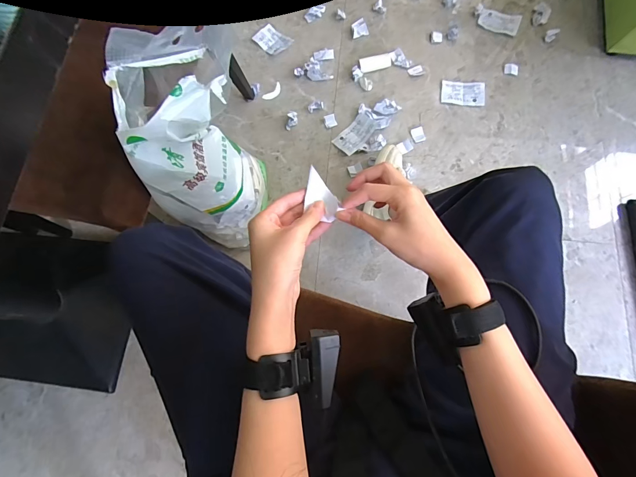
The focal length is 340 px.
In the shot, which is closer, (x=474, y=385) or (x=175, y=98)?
(x=474, y=385)

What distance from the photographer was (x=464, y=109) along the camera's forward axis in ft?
3.38

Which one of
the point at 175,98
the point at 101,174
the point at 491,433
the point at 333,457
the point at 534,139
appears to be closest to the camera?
the point at 491,433

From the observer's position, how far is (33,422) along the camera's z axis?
2.715ft

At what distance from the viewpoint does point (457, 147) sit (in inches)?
39.55

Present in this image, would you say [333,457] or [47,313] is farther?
[47,313]

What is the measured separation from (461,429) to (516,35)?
48.43 inches

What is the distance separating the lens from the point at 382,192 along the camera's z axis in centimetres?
33.0

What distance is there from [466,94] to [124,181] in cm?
97.4

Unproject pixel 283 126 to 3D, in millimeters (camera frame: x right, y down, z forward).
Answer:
(-107, -347, 1059)

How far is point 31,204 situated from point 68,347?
0.47 m

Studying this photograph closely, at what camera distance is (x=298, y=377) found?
316mm

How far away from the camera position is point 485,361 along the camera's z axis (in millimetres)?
295

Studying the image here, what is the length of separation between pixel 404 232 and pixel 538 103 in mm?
1011

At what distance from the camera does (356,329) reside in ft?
1.46

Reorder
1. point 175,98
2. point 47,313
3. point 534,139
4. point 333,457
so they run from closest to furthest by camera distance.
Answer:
1. point 333,457
2. point 175,98
3. point 47,313
4. point 534,139

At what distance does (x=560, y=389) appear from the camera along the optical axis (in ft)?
1.16

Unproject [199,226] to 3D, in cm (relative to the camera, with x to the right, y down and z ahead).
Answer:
(-26.3, -2.7, 76.4)

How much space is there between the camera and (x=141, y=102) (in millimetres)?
525

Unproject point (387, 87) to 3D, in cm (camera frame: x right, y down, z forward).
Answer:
(21.7, -46.8, 106.5)

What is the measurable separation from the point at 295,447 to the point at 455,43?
1222 millimetres

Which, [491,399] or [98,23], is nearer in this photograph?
[491,399]

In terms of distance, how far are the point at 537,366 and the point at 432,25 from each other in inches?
43.96
